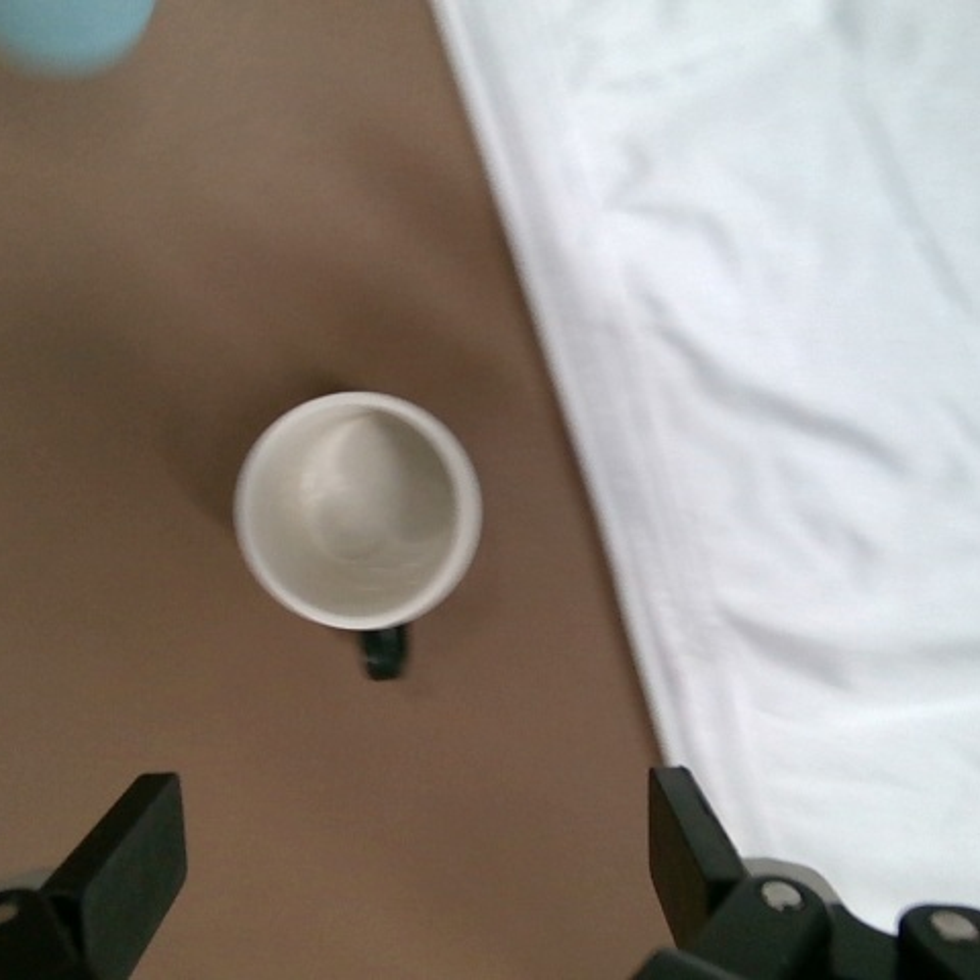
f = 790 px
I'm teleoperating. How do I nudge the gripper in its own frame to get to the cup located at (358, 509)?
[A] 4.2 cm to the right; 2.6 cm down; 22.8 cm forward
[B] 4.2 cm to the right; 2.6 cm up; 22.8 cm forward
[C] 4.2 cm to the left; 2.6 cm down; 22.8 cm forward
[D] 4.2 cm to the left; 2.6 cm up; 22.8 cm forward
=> [D] 4.2 cm to the left; 2.6 cm up; 22.8 cm forward
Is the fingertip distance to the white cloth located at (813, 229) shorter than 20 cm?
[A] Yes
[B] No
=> [B] No
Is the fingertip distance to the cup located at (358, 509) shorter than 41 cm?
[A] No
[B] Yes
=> [B] Yes
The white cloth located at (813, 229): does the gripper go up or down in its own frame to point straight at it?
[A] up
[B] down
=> [A] up
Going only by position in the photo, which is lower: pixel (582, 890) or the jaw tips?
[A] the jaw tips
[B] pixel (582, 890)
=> [B] pixel (582, 890)
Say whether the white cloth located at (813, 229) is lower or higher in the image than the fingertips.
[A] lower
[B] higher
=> [B] higher
